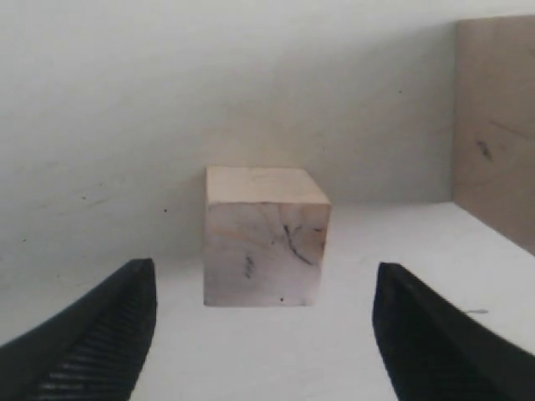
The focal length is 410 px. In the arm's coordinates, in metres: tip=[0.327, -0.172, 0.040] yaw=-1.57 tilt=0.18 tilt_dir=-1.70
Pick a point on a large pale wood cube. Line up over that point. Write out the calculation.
Large pale wood cube: at (266, 221)
Going straight down, the gripper lands at: (261, 258)
Gap right in the image ≈ 0.002 m
Gap up in the image ≈ 0.013 m
Image right, in the arm's axes = (cos(yaw), sin(yaw)) = (cos(-1.57), sin(-1.57)) = (0.001, -1.000)
Image up, in the arm's axes = (-sin(yaw), cos(yaw)) = (1.000, 0.001)
Move = gap right * image right + gap up * image up = 0.002 * (0.001, -1.000) + 0.013 * (1.000, 0.001) = (0.013, -0.002) m
Goal = tip + move = (0.327, -0.172) + (0.013, -0.002) = (0.340, -0.174) m
Length of the move = sqrt(0.013^2 + (-0.002)^2) = 0.013 m
Already lined up (within 0.02 m)? 0.013 < 0.02, so yes
